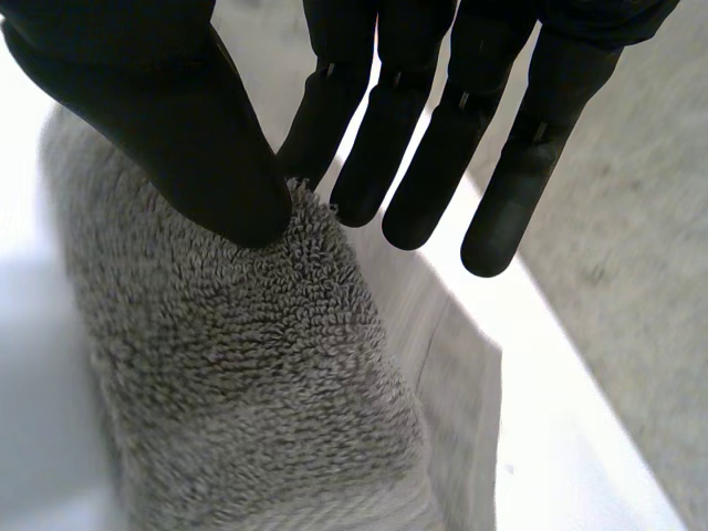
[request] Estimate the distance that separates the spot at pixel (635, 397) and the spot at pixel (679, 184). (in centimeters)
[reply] 26.5 centimeters
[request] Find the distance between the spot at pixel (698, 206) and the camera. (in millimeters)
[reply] 502 millimeters
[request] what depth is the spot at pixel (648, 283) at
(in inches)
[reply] 20.9 inches
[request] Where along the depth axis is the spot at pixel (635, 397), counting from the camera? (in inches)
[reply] 21.2 inches
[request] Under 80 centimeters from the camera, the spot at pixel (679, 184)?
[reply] yes
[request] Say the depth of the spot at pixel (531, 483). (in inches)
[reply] 12.4 inches
